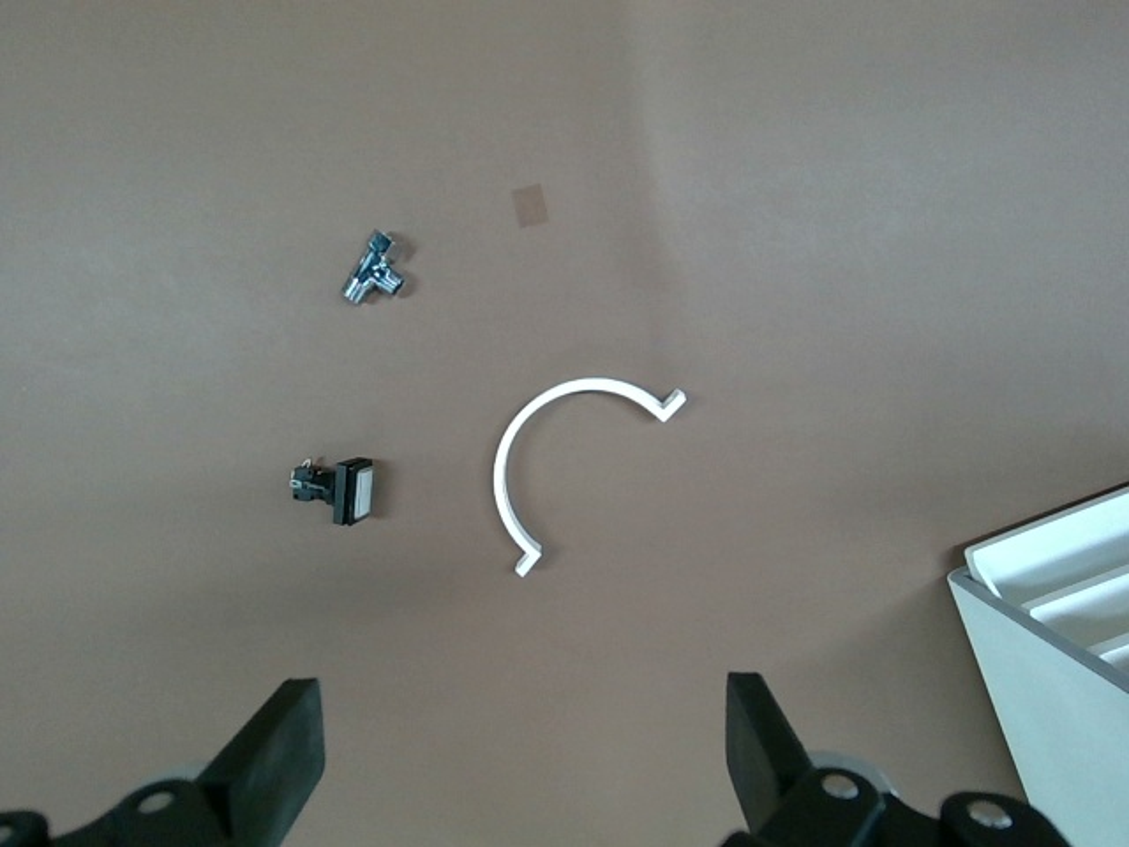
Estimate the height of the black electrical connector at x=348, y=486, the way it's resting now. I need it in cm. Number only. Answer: 3.1
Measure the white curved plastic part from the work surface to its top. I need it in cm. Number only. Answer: 1.9
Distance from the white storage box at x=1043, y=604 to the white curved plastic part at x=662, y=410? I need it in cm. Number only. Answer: 31.2
